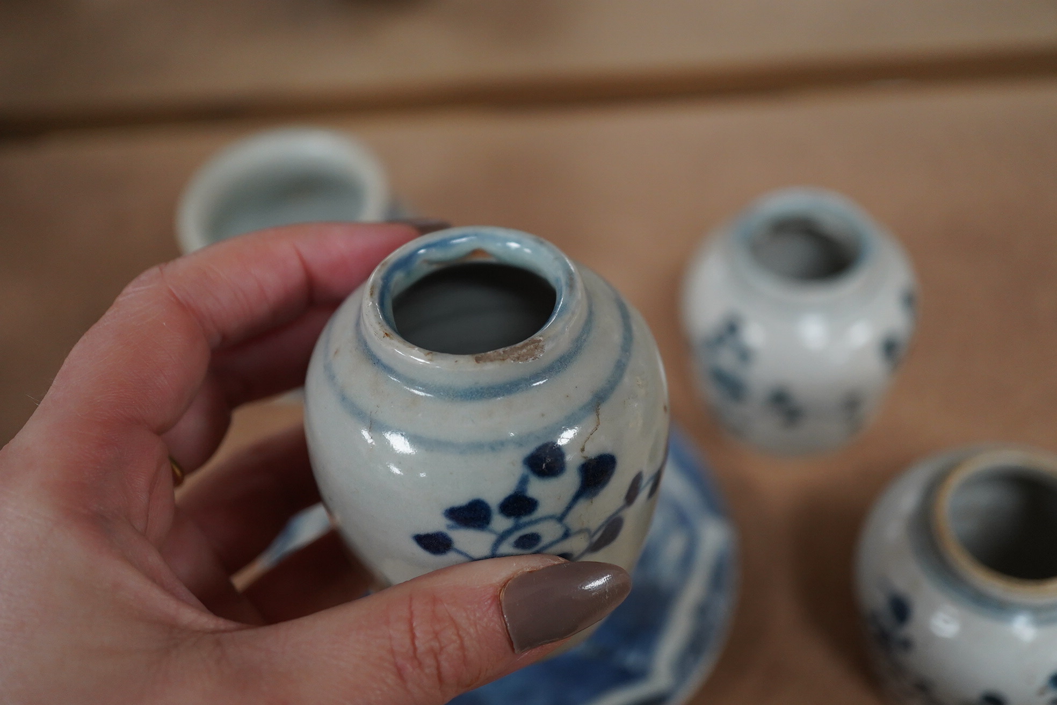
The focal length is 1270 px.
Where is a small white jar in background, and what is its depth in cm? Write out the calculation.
Position in the image: (799, 319)
Endpoints: (776, 452), (820, 191)
Span in pixels = √((820 − 776)² + (452 − 191)²) = 265 px
True span ≈ 6.4 cm
Depth = focal length × true span / span in pixels = 1270 × 6.4 / 265 = 30.7 cm
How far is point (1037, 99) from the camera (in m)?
0.407
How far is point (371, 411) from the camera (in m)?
0.186
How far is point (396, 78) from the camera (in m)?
0.441
